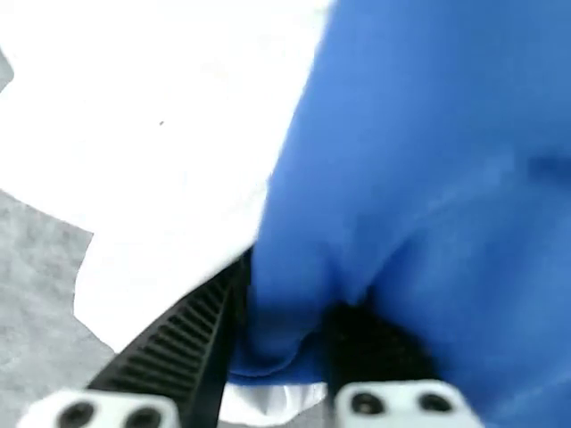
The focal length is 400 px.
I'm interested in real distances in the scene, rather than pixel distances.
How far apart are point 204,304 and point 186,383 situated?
0.086 feet

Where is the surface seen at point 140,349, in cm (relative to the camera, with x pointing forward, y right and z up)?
(9.0, -3.0, -3.1)

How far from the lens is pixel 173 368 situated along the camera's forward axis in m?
0.086

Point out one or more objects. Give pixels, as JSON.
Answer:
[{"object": "white shirt", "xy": [161, 144]}, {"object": "blue shirt", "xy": [428, 178]}]

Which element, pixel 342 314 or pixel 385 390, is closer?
pixel 385 390

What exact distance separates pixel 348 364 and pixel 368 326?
0.016m

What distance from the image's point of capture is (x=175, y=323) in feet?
0.326

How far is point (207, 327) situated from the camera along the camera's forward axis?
100 millimetres

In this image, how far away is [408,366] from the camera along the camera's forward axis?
0.087 m

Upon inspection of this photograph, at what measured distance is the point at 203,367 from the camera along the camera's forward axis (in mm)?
88

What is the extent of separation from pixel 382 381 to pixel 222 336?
41 millimetres

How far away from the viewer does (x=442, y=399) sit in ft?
0.249

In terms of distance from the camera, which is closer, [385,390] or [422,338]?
[385,390]

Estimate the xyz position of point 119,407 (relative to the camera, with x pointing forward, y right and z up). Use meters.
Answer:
(0.073, -0.027, -0.035)

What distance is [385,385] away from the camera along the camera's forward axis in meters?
0.077

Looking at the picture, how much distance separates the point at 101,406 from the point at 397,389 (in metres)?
0.054

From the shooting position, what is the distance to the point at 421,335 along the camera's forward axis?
10.3 centimetres
